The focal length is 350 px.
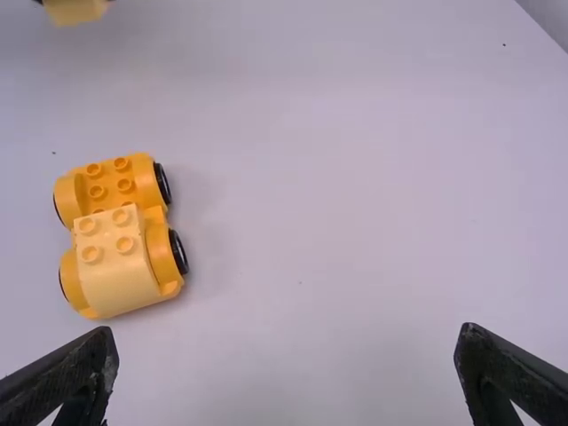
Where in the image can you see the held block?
[76, 11]

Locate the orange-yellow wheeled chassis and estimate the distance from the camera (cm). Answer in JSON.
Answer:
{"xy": [146, 182], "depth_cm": 19.8}

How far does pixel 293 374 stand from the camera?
7.30 inches

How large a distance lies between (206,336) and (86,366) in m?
0.115

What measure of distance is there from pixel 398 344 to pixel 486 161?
6.06 inches

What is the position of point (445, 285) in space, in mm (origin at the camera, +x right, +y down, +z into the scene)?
(98, 42, 212)

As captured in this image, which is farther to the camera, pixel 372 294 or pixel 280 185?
pixel 280 185

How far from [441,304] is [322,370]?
81mm

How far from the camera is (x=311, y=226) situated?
224 mm

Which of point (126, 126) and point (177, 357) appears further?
point (126, 126)

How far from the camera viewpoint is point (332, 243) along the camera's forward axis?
22.0cm

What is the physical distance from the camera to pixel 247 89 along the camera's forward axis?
274mm

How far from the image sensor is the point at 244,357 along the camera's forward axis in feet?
0.618

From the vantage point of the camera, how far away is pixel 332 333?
0.196 metres

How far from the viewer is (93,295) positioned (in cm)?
16.7

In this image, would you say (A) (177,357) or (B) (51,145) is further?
(B) (51,145)

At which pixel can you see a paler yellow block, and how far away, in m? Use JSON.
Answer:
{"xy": [114, 271], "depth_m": 0.167}

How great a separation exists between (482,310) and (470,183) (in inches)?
3.55

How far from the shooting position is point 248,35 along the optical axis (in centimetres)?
30.2

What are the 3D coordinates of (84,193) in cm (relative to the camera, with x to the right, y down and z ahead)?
(-11.6, -1.3, 19.9)
